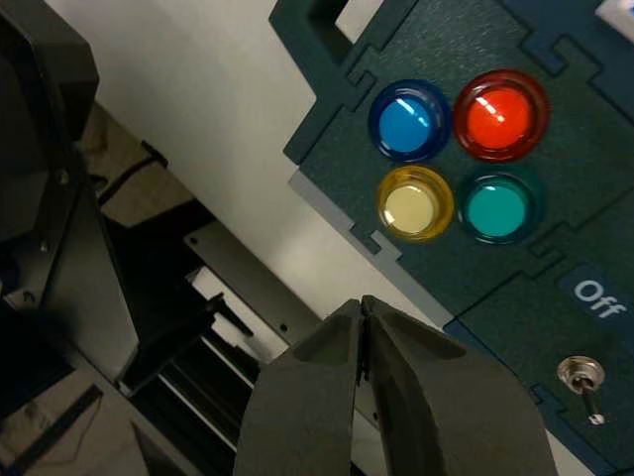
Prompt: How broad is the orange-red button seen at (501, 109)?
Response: about 1.3 in

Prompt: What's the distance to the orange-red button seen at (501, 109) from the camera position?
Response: about 5.8 in

